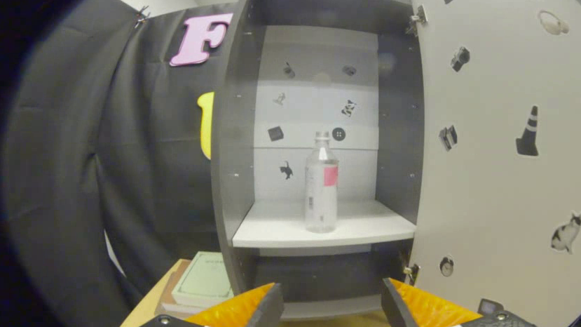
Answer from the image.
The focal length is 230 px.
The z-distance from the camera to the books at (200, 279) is 53.4cm.
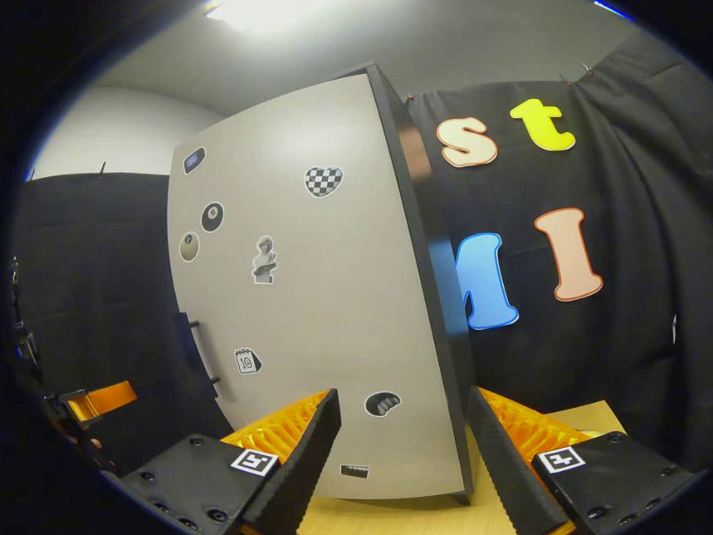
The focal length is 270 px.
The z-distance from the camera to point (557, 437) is 6.2cm.
